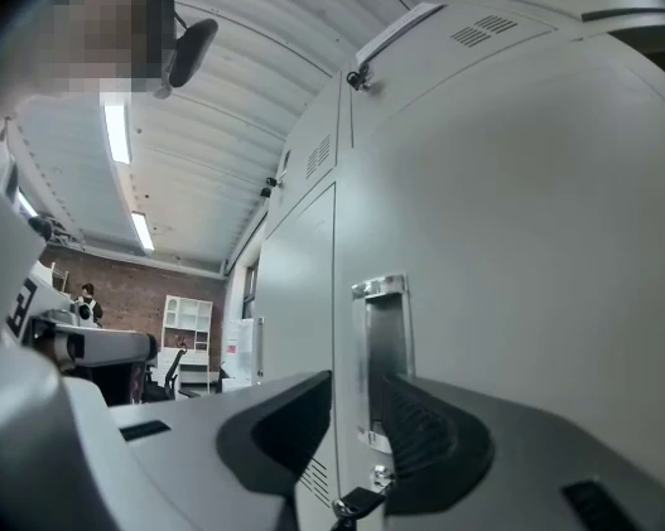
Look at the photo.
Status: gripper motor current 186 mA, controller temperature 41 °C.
Question: Is distance camera to the handle near <380, 332> smaller than 19 cm?
Answer: yes

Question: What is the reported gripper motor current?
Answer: 186 mA

Question: distance camera the point at <283, 122>
(Unit: cm)
Answer: 148.6 cm

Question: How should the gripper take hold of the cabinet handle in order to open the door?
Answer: Grip its edge firmly and pull gently.

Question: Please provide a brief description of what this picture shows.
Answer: A pair of dark-tipped gripper jaws is positioned in front of a grey metal cabinet, with a room containing a brick wall, a white shelving unit and a person in the background.

Question: Give me the depth of the point at <282, 141>. (Unit: cm)
Answer: 166.6 cm

Question: Can you tell me which is farther away, the point at <218, 295> or the point at <260, 270>?
Answer: the point at <218, 295>

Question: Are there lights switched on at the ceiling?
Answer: Yes, bright lights are visible on the ceiling.

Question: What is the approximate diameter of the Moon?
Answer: The Moon is approximately 3,474 kilometres in diameter.

